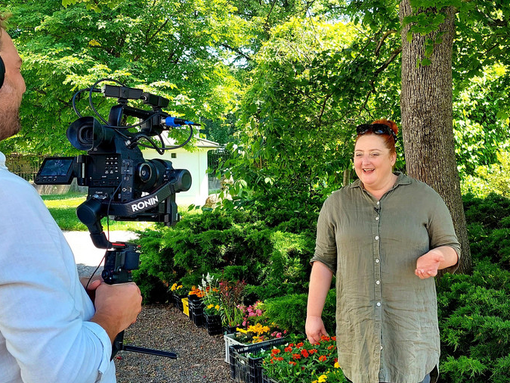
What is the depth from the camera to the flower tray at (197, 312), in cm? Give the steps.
Edges: (195, 294), (198, 327)
True span across the line of sight ~ 37.0 cm
Apparent span = sqrt((198 - 195)**2 + (327 - 294)**2) = 33 px
Focal length ~ 530 px
Distance from the camera = focal length * true span / apparent span = 530 * 37.0 / 33 = 594.2 cm
